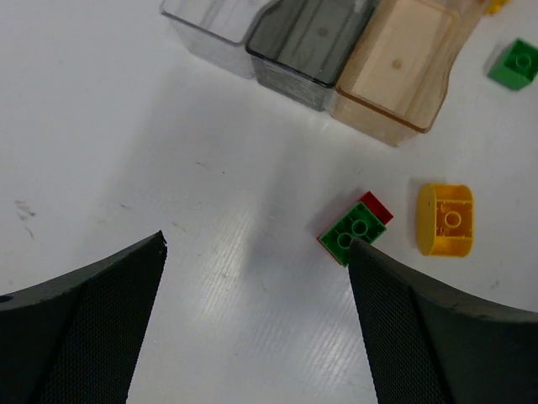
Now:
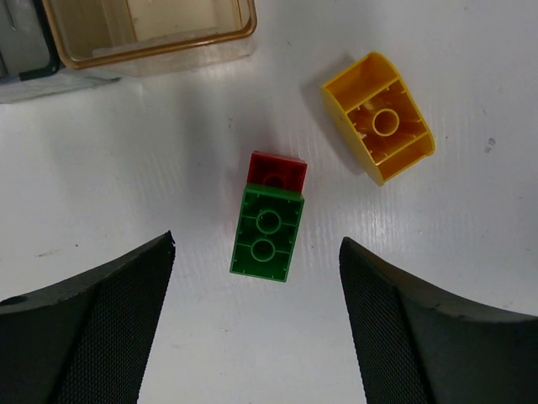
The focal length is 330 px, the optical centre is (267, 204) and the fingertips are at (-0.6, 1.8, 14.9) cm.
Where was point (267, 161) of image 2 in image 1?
[374, 200]
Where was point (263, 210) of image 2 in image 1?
[361, 219]
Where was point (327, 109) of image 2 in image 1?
[417, 201]
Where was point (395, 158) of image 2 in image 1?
[447, 242]
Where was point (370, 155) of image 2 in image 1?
[435, 230]
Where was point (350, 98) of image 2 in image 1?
[441, 197]
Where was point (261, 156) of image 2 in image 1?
[373, 195]
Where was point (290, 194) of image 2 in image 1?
[380, 221]
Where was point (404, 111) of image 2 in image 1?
[465, 221]
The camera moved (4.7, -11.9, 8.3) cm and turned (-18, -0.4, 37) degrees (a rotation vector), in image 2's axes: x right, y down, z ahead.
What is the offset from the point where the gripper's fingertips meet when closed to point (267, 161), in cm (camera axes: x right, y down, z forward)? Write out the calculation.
Same point in image 1: (374, 200)
Lens distortion: small
With the camera's turn undone = (374, 200) rotated by (18, 0.4, -37) degrees = (325, 27)
Disparity in y = 27 - 161 = -134 px
Pixels from centre = 27 - 204 = -177 px
Depth = (focal length * move down - pixels from centre * move ahead) / disparity = (330 * (-11.9) - (-177) * 8.3) / (-134) = (-3927 - (-1469.1)) / (-134) = -2457.9 / (-134) = 18.3 cm
Right of the camera = (x - centre x) * depth / focal length = (267 - 267) * 18.3 / 330 = 0.0 cm
Down from the camera = (y - centre y) * depth / focal length = (161 - 204) * 18.3 / 330 = -2.4 cm
Offset = (right, down, depth) - fingertips = (0.0, -2.4, 18.3) - (-0.6, 1.8, 14.9) = (0.6, -4.2, 3.4) cm
Between the fingers? no
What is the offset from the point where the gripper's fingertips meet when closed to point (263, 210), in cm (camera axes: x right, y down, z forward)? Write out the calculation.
Same point in image 1: (361, 219)
Lens distortion: small
With the camera's turn undone = (361, 219) rotated by (18, 0.4, -37) degrees = (325, 55)
Disparity in y = 55 - 210 = -155 px
Pixels from centre = 55 - 204 = -149 px
Depth = (focal length * move down - pixels from centre * move ahead) / disparity = (330 * (-11.9) - (-149) * 8.3) / (-155) = (-3927 - (-1236.7)) / (-155) = -2690.3 / (-155) = 17.4 cm
Right of the camera = (x - centre x) * depth / focal length = (263 - 267) * 17.4 / 330 = -0.2 cm
Down from the camera = (y - centre y) * depth / focal length = (210 - 204) * 17.4 / 330 = 0.3 cm
Offset = (right, down, depth) - fingertips = (-0.2, 0.3, 17.4) - (-0.6, 1.8, 14.9) = (0.4, -1.5, 2.5) cm
Between the fingers? no
